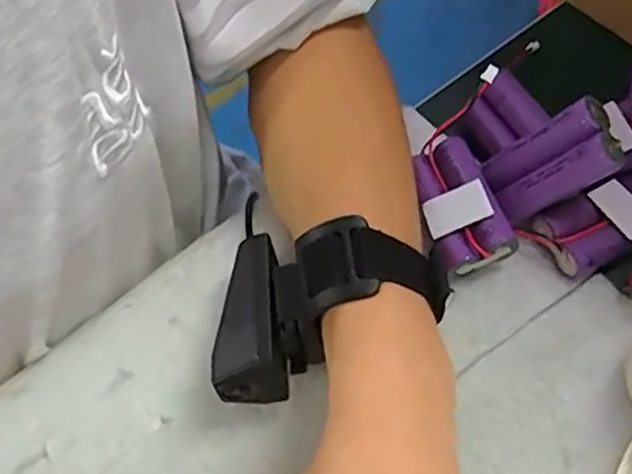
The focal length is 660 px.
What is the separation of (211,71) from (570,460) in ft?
0.774

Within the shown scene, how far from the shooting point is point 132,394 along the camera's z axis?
0.962 feet

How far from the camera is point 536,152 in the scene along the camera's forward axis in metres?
0.298

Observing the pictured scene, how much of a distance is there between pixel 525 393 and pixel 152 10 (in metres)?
0.223

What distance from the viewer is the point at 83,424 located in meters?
0.288

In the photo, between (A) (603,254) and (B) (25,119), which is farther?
(A) (603,254)

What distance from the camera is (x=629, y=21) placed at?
1.204ft

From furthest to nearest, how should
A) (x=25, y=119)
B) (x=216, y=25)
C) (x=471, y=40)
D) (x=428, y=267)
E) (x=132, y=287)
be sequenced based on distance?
1. (x=471, y=40)
2. (x=132, y=287)
3. (x=216, y=25)
4. (x=428, y=267)
5. (x=25, y=119)

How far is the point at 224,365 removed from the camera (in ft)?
0.872

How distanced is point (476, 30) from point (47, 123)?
1553 millimetres

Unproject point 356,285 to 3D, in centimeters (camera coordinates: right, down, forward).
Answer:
(1.5, 1.8, 24.0)

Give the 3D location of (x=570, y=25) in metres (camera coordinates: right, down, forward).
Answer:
(0.200, -0.167, 0.507)

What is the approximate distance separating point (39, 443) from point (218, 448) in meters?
0.075

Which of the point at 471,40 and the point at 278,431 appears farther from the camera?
the point at 471,40

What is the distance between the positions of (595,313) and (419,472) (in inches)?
5.41

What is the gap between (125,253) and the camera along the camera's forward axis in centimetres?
31.6

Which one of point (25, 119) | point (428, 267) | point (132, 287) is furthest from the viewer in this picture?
point (132, 287)

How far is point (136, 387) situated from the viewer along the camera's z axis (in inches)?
11.59

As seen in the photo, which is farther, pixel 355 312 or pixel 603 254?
pixel 603 254

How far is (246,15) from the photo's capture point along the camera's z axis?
27.7 cm

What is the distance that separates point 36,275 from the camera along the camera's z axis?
0.270 meters

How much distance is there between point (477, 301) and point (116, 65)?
0.186 m

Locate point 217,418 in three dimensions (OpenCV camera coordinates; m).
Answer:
(-0.043, 0.079, 0.290)
